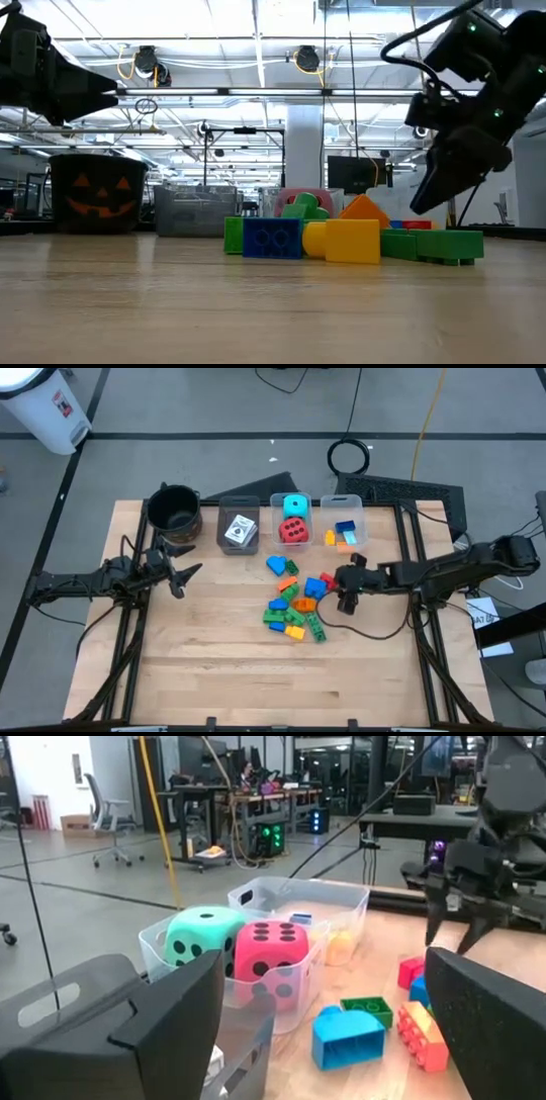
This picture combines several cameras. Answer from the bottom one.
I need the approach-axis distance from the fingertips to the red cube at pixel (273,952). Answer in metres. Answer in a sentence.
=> Depth-wise, along the approach, the red cube at pixel (273,952) lies in front of the fingers by 0.258 metres.
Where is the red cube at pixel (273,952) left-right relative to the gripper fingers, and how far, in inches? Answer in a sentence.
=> For the fingers to line up with the red cube at pixel (273,952), the hand should shift 0.9 inches to the left.
